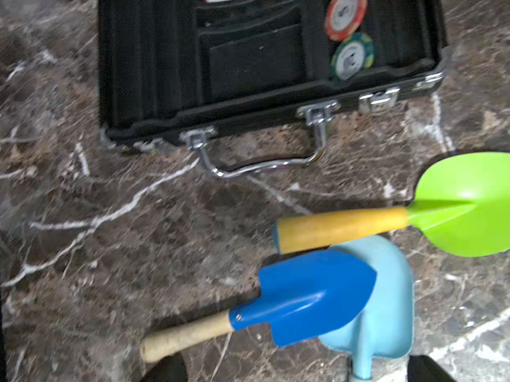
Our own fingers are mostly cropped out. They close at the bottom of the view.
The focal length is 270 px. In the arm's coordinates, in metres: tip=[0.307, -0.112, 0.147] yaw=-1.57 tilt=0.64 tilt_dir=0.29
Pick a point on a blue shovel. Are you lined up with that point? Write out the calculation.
Blue shovel: at (316, 287)
Spot straight below the gripper: (326, 304)
Offset right in the picture ≈ -0.007 m
Offset up in the picture ≈ 0.012 m
Picture right, in the arm's axes = (cos(yaw), sin(yaw)) = (cos(-1.57), sin(-1.57)) = (0.001, -1.000)
Picture up, in the arm's axes = (-sin(yaw), cos(yaw)) = (1.000, 0.001)
Move = offset right · picture right + offset up · picture up = -0.007 · (0.001, -1.000) + 0.012 · (1.000, 0.001) = (0.012, 0.007) m
Target = tip + move = (0.307, -0.112) + (0.012, 0.007) = (0.319, -0.105) m
Length of the move = √(0.012² + 0.007²) = 0.014 m
Lined up (within 0.02 m)? 0.014 < 0.02, so yes
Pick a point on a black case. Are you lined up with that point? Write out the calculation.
Black case: at (211, 70)
Spot straight below the gripper: (326, 304)
Offset right in the picture ≈ -0.105 m
Offset up in the picture ≈ 0.199 m
Picture right, in the arm's axes = (cos(yaw), sin(yaw)) = (cos(-1.57), sin(-1.57)) = (0.001, -1.000)
Picture up, in the arm's axes = (-sin(yaw), cos(yaw)) = (1.000, 0.001)
Move = offset right · picture right + offset up · picture up = -0.105 · (0.001, -1.000) + 0.199 · (1.000, 0.001) = (0.199, 0.105) m
Target = tip + move = (0.307, -0.112) + (0.199, 0.105) = (0.506, -0.007) m
Length of the move = √(0.199² + 0.105²) = 0.225 m
Lined up (within 0.02 m)? 0.225 ≥ 0.02, so no
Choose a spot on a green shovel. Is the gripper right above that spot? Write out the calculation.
Green shovel: at (488, 198)
Spot straight below the gripper: (326, 304)
Offset right in the picture ≈ 0.123 m
Offset up in the picture ≈ 0.075 m
Picture right, in the arm's axes = (cos(yaw), sin(yaw)) = (cos(-1.57), sin(-1.57)) = (0.001, -1.000)
Picture up, in the arm's axes = (-sin(yaw), cos(yaw)) = (1.000, 0.001)
Move = offset right · picture right + offset up · picture up = 0.123 · (0.001, -1.000) + 0.075 · (1.000, 0.001) = (0.075, -0.123) m
Target = tip + move = (0.307, -0.112) + (0.075, -0.123) = (0.382, -0.235) m
Length of the move = √(0.075² + (-0.123)²) = 0.144 m
Lined up (within 0.02 m)? 0.144 ≥ 0.02, so no
